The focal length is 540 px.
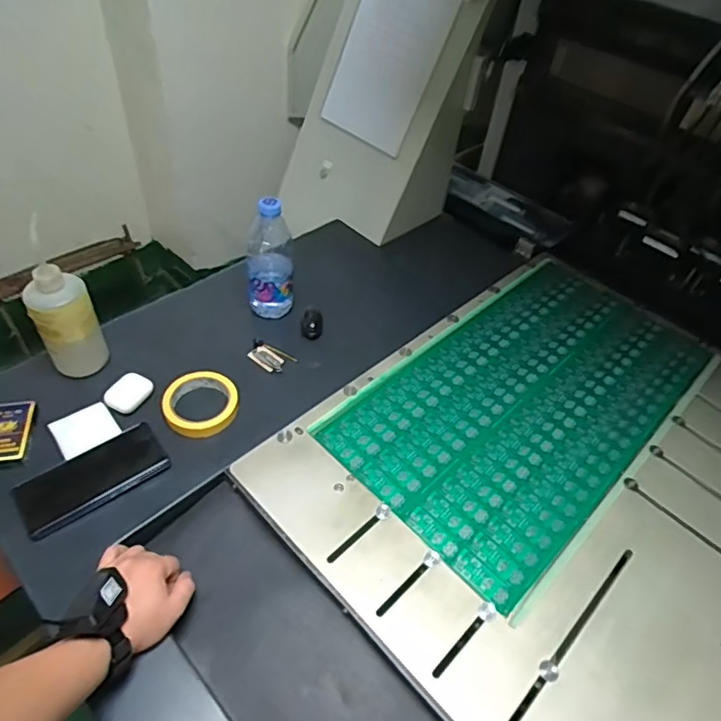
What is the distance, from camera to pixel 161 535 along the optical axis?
0.651 m

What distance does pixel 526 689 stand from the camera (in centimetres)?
53.6

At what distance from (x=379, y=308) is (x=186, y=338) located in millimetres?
316

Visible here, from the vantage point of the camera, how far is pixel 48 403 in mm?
724

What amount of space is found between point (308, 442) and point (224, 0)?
3.961 ft

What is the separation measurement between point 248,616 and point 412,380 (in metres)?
0.381

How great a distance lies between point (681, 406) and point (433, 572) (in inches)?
19.04

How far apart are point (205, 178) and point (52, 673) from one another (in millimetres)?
1469

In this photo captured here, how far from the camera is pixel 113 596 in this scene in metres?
0.499

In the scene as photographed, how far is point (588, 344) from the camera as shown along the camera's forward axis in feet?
2.905

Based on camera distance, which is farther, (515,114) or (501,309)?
(515,114)

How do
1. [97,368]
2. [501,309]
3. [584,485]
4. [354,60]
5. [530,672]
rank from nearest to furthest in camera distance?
1. [530,672]
2. [584,485]
3. [97,368]
4. [501,309]
5. [354,60]

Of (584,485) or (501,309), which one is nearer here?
(584,485)

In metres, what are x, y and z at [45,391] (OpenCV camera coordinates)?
(-0.430, 0.042, 0.732)

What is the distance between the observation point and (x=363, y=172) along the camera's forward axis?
1052 mm

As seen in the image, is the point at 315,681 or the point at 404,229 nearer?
the point at 315,681

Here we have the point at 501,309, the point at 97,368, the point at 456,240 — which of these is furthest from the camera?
the point at 456,240

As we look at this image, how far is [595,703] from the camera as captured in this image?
21.09 inches

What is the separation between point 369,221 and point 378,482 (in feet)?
1.878

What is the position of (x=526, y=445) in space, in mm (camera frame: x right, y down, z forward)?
(228, 117, 738)

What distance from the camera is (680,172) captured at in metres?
0.889

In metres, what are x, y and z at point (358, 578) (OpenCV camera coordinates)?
(-0.002, 0.242, 0.596)

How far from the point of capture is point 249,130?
1611mm
